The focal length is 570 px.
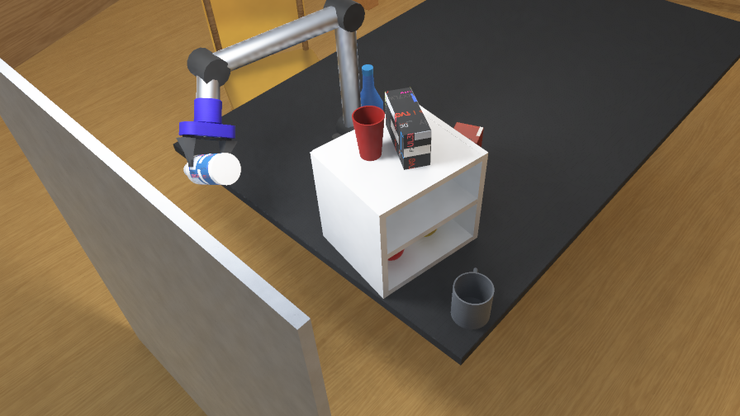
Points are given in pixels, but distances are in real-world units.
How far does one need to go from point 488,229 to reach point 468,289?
233 millimetres

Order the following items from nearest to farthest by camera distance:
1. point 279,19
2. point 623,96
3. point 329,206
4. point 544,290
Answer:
point 329,206, point 623,96, point 544,290, point 279,19

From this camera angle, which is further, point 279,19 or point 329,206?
point 279,19

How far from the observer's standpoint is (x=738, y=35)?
2.103 meters

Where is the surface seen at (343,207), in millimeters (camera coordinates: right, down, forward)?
(-60, -1, 1295)

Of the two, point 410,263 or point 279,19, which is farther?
point 279,19

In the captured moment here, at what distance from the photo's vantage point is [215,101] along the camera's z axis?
4.073ft

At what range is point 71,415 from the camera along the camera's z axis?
192.9 centimetres

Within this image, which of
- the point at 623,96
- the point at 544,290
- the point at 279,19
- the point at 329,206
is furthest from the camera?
the point at 279,19

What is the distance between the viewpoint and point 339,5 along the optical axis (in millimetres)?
1279

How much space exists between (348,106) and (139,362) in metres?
1.266

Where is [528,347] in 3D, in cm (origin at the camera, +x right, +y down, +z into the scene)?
(55.8, 49.1, 202.8)

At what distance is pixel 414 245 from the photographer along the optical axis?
1.446 meters

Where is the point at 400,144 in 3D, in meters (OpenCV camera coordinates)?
(0.066, -0.135, 1.225)

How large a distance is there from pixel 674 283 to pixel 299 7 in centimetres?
188.7

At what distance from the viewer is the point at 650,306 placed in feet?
6.961

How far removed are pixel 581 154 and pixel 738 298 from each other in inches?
39.31

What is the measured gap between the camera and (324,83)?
2007 mm

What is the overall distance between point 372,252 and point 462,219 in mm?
304

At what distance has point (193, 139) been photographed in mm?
1226

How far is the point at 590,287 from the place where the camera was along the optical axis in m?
2.194

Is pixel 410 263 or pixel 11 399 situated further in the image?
pixel 11 399

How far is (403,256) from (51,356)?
1.472 m
